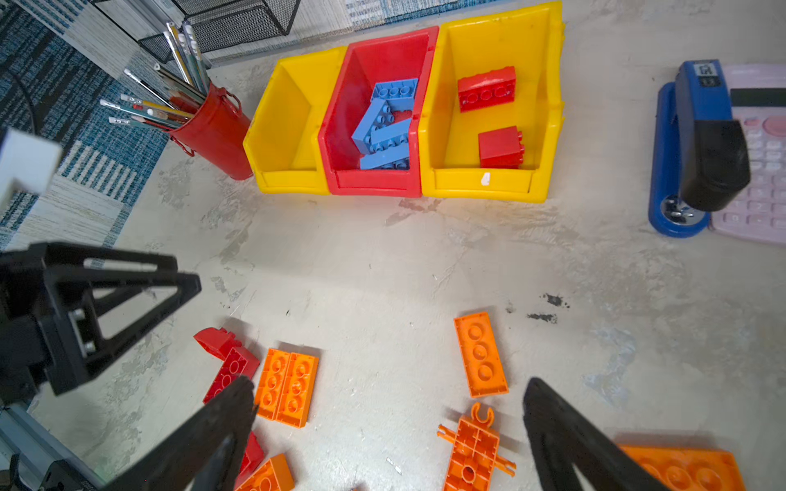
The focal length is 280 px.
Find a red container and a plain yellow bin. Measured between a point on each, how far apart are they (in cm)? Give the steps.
Red container: at (397, 57), depth: about 35.2 cm
Plain yellow bin: at (517, 38), depth: about 29.6 cm
Offset across the image: about 12.8 cm
Depth offset = 35.2 - 29.6 = 5.6 cm
Straight-line distance = sqrt(offset across the image^2 + depth offset^2) = sqrt(12.8^2 + 5.6^2) = 14.0 cm
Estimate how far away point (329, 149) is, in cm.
32.7
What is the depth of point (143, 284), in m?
0.19
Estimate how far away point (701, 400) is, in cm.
20.0
